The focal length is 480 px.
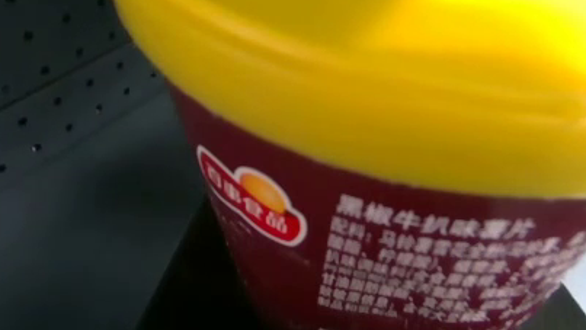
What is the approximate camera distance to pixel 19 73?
0.286 m

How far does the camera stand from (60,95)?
0.313 meters

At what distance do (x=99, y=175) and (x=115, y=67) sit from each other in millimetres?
77

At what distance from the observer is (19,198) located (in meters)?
0.307

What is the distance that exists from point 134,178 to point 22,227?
0.073 metres

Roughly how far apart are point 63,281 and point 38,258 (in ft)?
0.074

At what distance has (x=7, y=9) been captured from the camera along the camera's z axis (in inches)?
10.33

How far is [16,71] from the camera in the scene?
0.931 feet

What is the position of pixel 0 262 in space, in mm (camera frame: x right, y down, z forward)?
(-171, 57, 281)

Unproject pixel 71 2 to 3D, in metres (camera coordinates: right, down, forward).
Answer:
(-0.134, -0.099, 0.289)

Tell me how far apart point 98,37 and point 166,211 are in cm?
12.4

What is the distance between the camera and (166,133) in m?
0.355

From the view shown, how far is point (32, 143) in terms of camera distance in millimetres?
312

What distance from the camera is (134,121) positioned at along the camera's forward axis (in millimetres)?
358

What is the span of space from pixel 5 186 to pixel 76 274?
3.15 inches

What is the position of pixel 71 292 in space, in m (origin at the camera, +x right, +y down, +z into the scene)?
(-0.127, 0.073, 0.276)

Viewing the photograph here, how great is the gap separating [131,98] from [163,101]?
0.081 ft

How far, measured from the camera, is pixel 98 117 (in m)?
0.343
